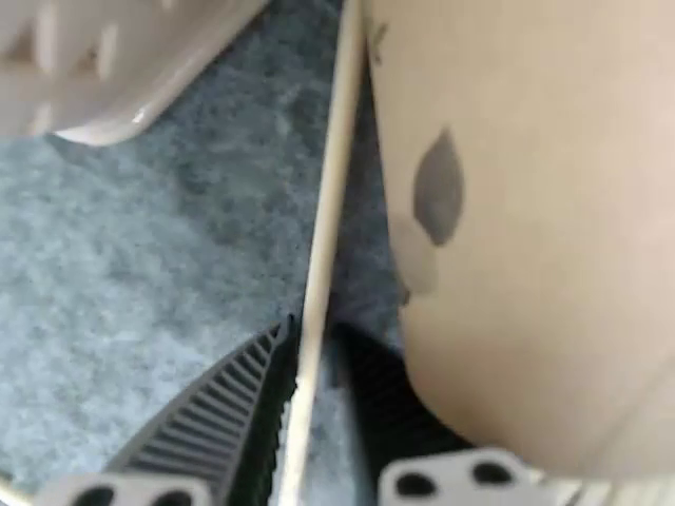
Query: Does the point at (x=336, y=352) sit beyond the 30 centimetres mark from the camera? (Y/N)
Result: N
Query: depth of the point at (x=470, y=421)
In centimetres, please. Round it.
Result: 9 centimetres
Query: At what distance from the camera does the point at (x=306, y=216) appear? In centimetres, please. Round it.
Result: 13 centimetres
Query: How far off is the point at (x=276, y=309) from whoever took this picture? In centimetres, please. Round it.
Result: 15 centimetres
